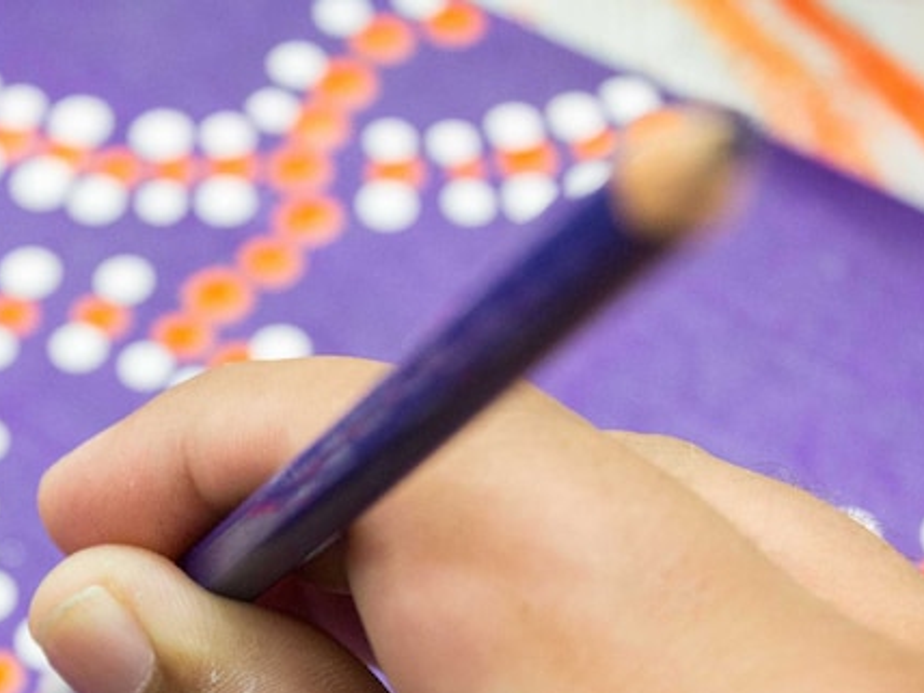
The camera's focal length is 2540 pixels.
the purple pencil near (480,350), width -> Roughly 0.3 inches
